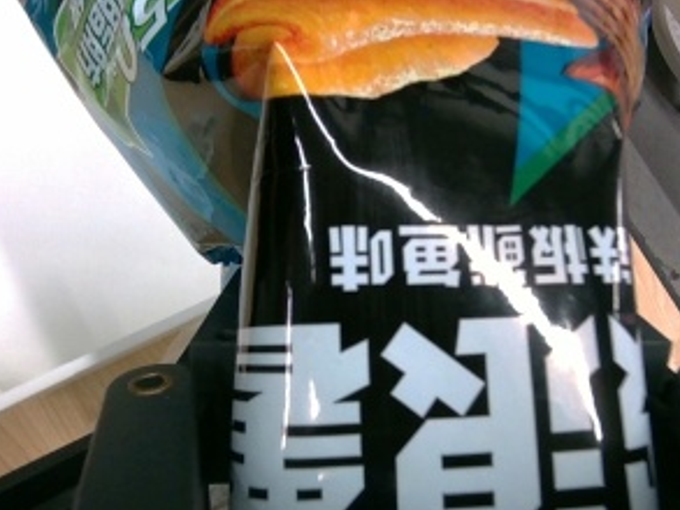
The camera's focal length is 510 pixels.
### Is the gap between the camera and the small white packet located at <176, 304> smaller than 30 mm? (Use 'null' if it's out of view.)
null

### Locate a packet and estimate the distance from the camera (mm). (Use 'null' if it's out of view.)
<430, 304>, 61 mm

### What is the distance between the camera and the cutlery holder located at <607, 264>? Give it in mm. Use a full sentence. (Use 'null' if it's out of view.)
null

